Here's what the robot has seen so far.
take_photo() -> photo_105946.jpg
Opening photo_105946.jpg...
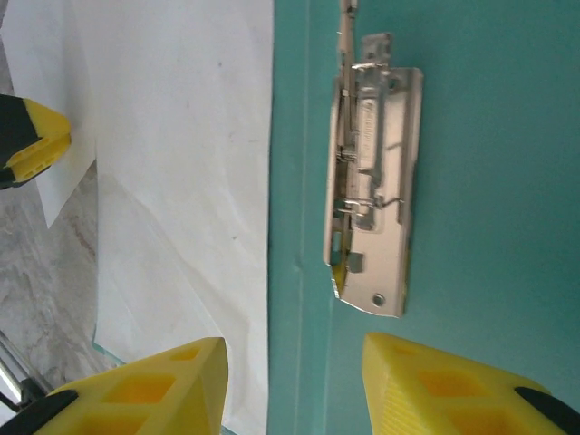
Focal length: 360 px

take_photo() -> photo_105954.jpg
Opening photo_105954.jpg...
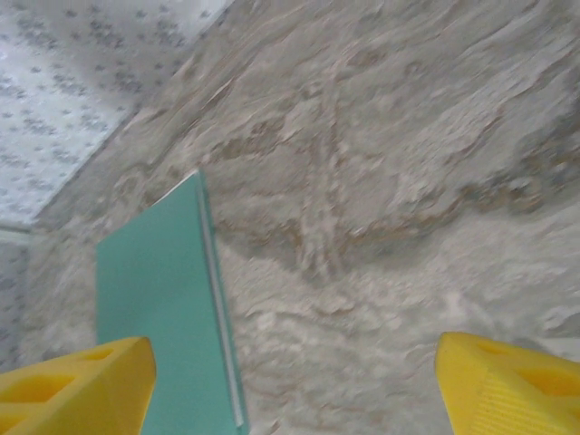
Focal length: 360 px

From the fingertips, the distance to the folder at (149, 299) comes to 41.6 cm.
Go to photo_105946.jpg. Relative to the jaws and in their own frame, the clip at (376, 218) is 3.4 cm to the right, 1.0 cm up and 6.1 cm forward.
